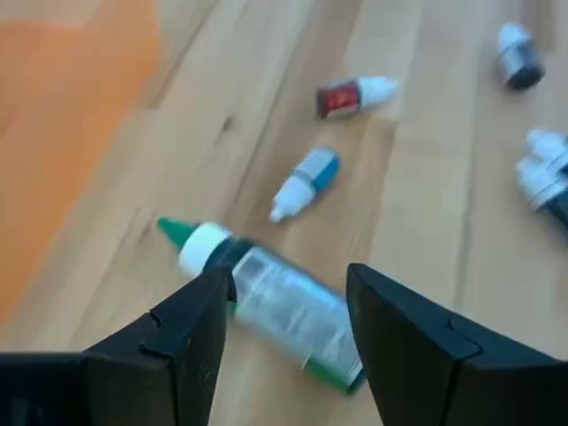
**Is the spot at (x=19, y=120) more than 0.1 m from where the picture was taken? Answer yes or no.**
yes

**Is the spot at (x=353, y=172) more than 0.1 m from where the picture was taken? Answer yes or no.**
yes

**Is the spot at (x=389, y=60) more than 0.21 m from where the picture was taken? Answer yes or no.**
yes

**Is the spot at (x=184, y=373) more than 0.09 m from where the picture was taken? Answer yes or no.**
no

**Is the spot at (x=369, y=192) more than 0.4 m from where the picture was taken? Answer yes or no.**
no

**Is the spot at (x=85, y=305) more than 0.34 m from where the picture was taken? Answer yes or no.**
no

